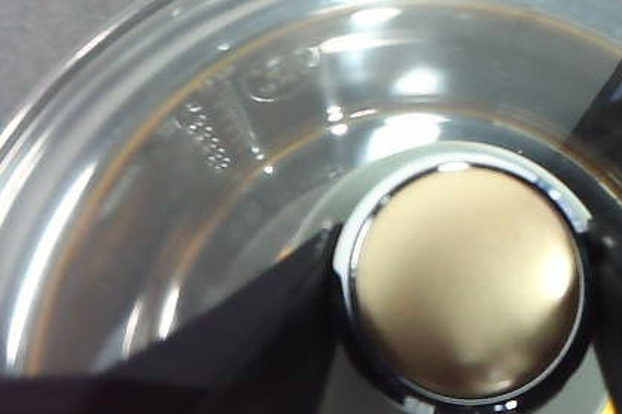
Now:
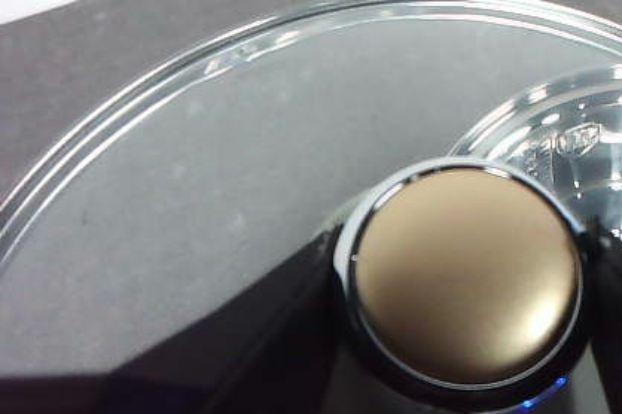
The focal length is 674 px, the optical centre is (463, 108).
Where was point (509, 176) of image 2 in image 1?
moved
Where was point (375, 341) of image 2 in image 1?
moved
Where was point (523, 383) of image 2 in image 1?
moved
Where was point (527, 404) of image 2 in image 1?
moved
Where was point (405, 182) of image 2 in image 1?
moved
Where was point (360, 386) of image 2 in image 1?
moved
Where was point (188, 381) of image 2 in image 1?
on the gripper
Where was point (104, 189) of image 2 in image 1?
out of view
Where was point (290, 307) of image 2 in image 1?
on the gripper
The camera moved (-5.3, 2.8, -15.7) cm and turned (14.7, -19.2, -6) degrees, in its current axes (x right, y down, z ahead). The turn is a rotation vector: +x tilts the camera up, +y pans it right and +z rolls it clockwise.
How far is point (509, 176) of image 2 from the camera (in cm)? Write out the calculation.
Same point in image 1: it moved, so can't triangulate
Depth ~ 11.2 cm
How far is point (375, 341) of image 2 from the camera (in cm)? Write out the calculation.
Same point in image 1: it moved, so can't triangulate
Depth ~ 9.8 cm
